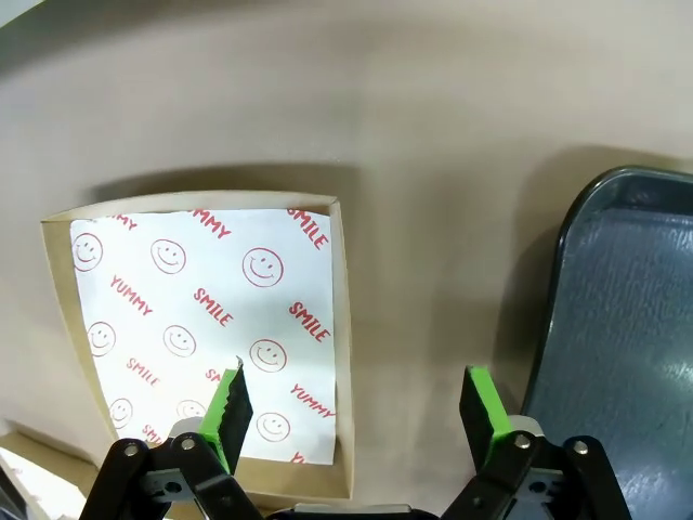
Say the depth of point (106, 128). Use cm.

14.8 cm

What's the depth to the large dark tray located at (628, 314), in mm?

150 mm

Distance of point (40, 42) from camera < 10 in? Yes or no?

Yes

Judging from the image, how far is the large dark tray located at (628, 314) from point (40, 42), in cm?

32.1 cm

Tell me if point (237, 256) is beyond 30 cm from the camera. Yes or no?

No

